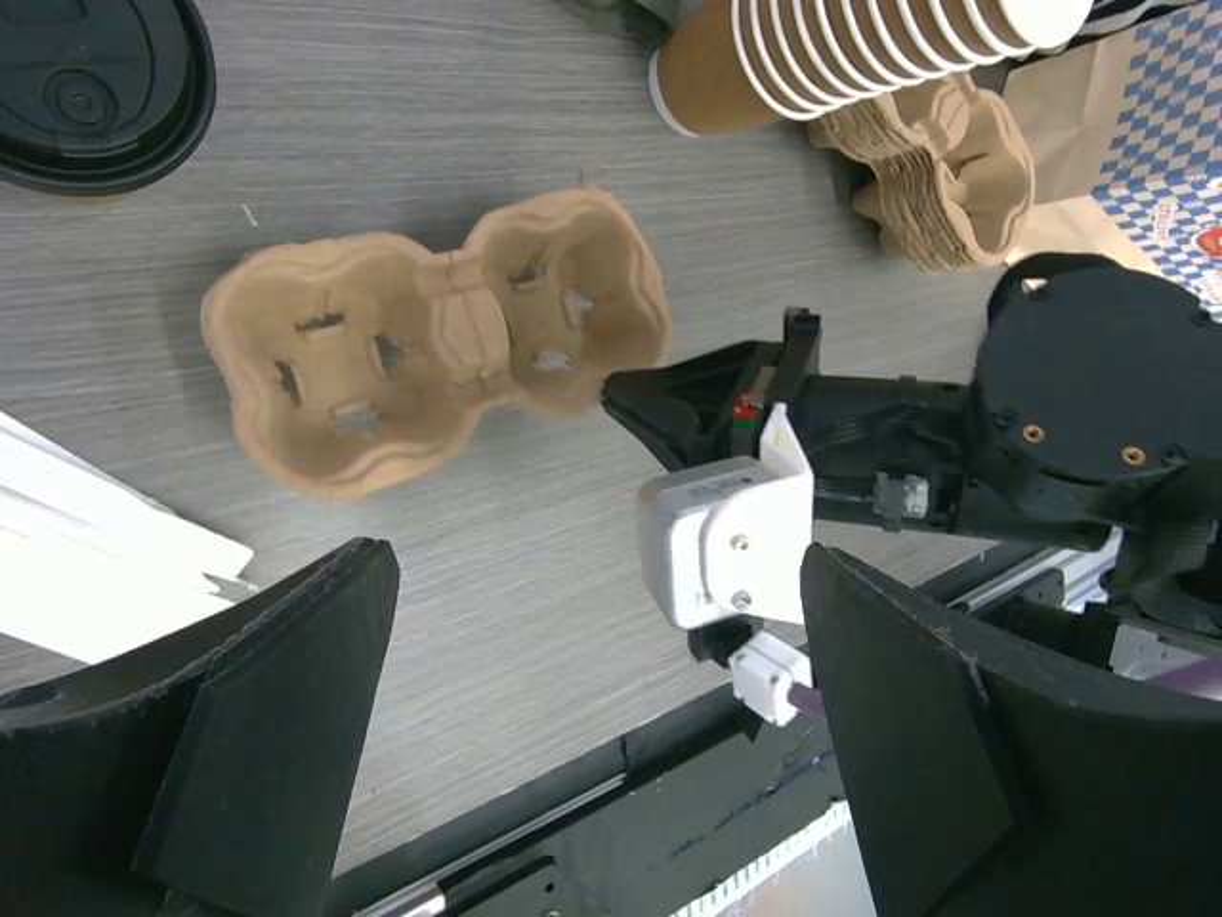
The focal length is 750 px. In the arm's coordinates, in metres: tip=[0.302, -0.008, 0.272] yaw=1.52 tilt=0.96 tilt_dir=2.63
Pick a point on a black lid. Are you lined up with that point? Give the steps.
Black lid: pixel (107, 81)
Spot straight below the gripper: (355, 486)
Gap right in the picture ≈ -0.082 m
Gap up in the picture ≈ 0.130 m
Picture right, in the arm's axes = (cos(yaw), sin(yaw)) = (cos(1.52), sin(1.52)) = (0.051, 0.999)
Picture up, in the arm's axes = (-sin(yaw), cos(yaw)) = (-0.999, 0.051)
Move = gap right * picture right + gap up * picture up = -0.082 * (0.051, 0.999) + 0.130 * (-0.999, 0.051) = (-0.134, -0.075) m
Goal = tip + move = (0.302, -0.008) + (-0.134, -0.075) = (0.168, -0.083) m
Length of the move = sqrt((-0.134)^2 + (-0.075)^2) = 0.154 m
Lined up (within 0.02 m)? 0.154 >= 0.02, so no
